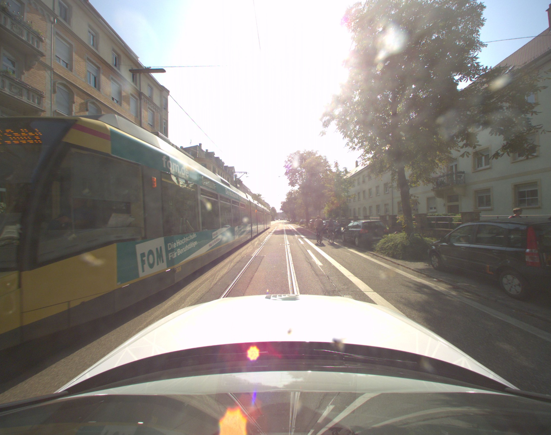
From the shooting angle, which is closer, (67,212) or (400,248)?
(67,212)

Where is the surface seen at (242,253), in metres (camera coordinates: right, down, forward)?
(-1.72, 1.69, 9.48)

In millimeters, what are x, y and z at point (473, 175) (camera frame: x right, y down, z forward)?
(15382, -3199, 16331)

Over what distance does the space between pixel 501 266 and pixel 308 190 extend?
83.3 feet

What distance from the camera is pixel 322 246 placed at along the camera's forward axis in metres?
12.0

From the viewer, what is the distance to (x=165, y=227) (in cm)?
418

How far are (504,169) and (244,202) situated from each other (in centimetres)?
1766

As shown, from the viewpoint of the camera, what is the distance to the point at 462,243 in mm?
5282

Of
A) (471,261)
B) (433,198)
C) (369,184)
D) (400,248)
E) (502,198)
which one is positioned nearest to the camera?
(471,261)

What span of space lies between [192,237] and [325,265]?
4249 mm

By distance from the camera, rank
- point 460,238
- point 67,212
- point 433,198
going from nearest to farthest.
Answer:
point 67,212 → point 460,238 → point 433,198

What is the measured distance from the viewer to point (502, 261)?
413cm

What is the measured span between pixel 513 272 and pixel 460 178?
701 inches

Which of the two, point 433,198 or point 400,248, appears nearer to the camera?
point 400,248

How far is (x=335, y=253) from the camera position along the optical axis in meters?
9.24

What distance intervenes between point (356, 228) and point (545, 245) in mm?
8191

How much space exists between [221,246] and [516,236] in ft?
24.5

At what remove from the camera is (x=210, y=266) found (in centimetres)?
687

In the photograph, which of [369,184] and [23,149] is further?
[369,184]

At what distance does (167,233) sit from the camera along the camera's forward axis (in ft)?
13.8

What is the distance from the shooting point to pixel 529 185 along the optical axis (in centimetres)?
1278

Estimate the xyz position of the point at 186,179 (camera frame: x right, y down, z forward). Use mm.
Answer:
(-2228, -878, 4976)

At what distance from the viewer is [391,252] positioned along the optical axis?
8.48 metres
